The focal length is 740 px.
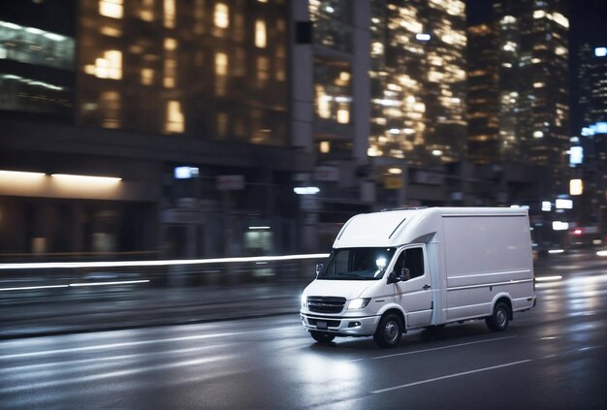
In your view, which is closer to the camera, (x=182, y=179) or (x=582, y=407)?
(x=582, y=407)

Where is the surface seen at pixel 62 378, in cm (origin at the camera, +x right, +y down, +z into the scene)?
(-371, 267, 1143)

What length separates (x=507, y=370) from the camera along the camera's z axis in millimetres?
11398

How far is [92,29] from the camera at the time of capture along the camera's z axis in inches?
1517

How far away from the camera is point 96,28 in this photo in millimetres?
38719

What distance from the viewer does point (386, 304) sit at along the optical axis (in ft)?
46.6

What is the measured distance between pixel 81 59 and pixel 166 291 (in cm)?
1525

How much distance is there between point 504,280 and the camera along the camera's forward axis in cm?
1711

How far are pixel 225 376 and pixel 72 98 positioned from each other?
29372 mm

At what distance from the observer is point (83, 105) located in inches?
1496

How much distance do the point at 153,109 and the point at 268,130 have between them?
8.37m

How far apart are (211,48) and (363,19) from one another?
51.5 feet

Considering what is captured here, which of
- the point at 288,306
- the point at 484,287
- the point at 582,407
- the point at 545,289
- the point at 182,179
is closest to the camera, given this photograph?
the point at 582,407

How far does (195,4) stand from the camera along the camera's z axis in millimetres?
43312

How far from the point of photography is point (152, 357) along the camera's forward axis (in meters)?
13.8

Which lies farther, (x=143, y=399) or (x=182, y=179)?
(x=182, y=179)

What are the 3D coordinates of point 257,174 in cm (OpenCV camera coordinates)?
(-282, -184, 4541)

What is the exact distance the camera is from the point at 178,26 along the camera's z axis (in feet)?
139

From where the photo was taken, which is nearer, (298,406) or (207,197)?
(298,406)

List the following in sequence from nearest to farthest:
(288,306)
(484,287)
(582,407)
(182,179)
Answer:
(582,407) < (484,287) < (288,306) < (182,179)

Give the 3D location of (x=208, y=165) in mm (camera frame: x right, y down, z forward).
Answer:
(-5424, -2281, 42625)

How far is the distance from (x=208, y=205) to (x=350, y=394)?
32.6 metres

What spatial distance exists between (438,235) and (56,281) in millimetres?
14218
